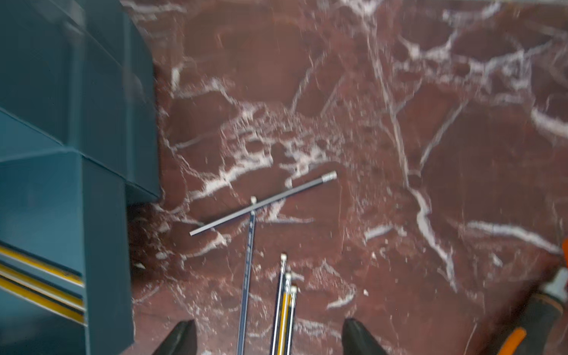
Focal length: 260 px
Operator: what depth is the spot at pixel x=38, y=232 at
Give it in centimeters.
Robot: 22.4 centimeters or so.
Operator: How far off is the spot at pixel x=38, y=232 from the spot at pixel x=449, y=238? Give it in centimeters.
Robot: Straight line: 43.4 centimeters.
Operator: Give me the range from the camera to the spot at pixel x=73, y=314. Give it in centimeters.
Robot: The spot at pixel x=73, y=314 sits about 20.8 centimeters away.
